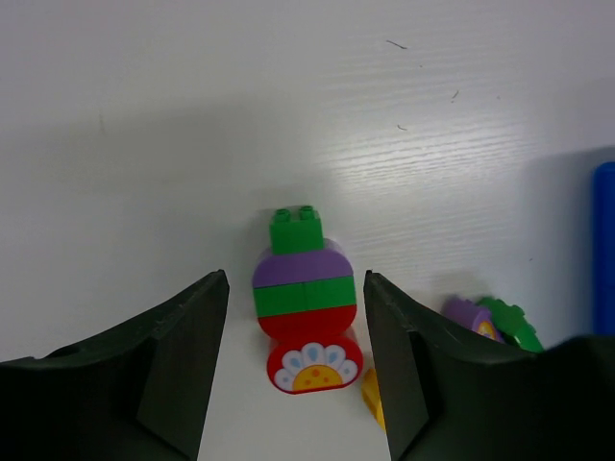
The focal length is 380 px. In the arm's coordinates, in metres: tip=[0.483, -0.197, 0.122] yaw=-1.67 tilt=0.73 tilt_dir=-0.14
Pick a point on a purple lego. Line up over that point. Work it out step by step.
Purple lego: pixel (328, 263)
Where the gripper would land: (294, 243)
Offset right in the image ≈ 0.020 m
Offset up in the image ≈ -0.012 m
Image right, in the arm's axes = (cos(yaw), sin(yaw)) = (cos(-1.67), sin(-1.67)) = (-0.099, -0.995)
Image up, in the arm's axes = (-sin(yaw), cos(yaw)) = (0.995, -0.099)
Move = offset right × image right + offset up × image up = 0.020 × (-0.099, -0.995) + (-0.012) × (0.995, -0.099) = (-0.014, -0.019) m
New position = tip + move = (0.483, -0.197) + (-0.014, -0.019) = (0.469, -0.216) m
Length of the move = √((-0.014)² + (-0.019)²) = 0.024 m
Lined up before moving (within 0.02 m)? 0.024 ≥ 0.02, so no
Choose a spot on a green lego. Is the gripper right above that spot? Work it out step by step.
Green lego: pixel (295, 234)
Where the gripper would land: (294, 243)
Offset right in the image ≈ 0.000 m
Offset up in the image ≈ 0.005 m
Image right, in the arm's axes = (cos(yaw), sin(yaw)) = (cos(-1.67), sin(-1.67)) = (-0.099, -0.995)
Image up, in the arm's axes = (-sin(yaw), cos(yaw)) = (0.995, -0.099)
Move = offset right × image right + offset up × image up = 0.000 × (-0.099, -0.995) + 0.005 × (0.995, -0.099) = (0.005, 0.000) m
New position = tip + move = (0.483, -0.197) + (0.005, 0.000) = (0.488, -0.197) m
Length of the move = √(0.005² + 0.000²) = 0.005 m
Lined up (within 0.02 m)? 0.005 < 0.02, so yes
